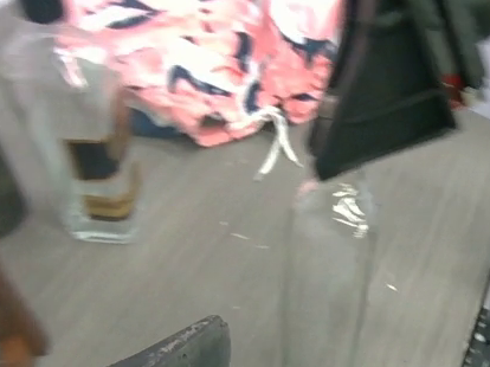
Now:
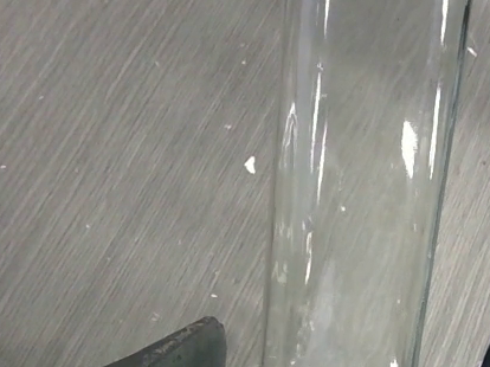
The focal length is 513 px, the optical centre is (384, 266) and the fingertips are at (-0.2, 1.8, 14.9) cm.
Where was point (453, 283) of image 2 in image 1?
out of view
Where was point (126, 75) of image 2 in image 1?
[160, 321]
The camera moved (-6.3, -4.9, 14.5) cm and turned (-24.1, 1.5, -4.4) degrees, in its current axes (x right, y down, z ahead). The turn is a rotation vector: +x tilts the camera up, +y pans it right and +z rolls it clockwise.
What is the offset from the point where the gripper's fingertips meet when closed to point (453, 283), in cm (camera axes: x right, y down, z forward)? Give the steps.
In image 1: out of view, so can't triangulate
Depth by eye: about 34.4 cm
Right of the camera = (x - centre x) * depth / focal length = (453 - 384) * 34.4 / 513 = 4.6 cm
Down from the camera = (y - centre y) * depth / focal length = (283 - 266) * 34.4 / 513 = 1.1 cm
From the fingertips = (right, down, depth) - fingertips = (4.6, 1.1, 34.4) - (-0.2, 1.8, 14.9) = (4.8, -0.7, 19.5) cm
Between the fingers? no
